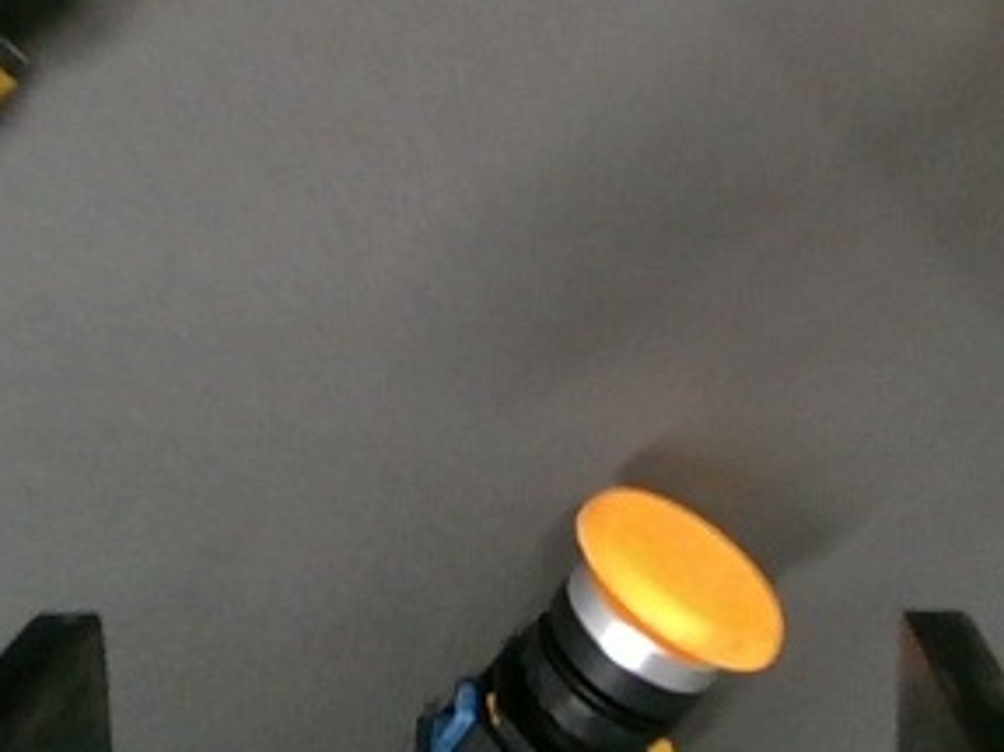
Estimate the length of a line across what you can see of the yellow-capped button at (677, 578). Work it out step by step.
True span ≈ 3.7 cm
Edge pixels: (583, 508), (776, 652)
Apparent span = √((776 − 583)² + (652 − 508)²) = 241 px
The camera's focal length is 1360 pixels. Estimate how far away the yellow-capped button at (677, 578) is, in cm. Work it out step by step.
Distance = focal length × true span ÷ apparent span = 1360 × 3.7 ÷ 241 = 20.9 cm
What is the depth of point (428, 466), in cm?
23.4
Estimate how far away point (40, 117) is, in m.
0.215
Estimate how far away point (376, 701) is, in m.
0.241
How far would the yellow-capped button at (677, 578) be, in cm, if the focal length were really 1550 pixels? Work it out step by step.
Distance = focal length × true span ÷ apparent span = 1550 × 3.7 ÷ 241 = 23.8 cm
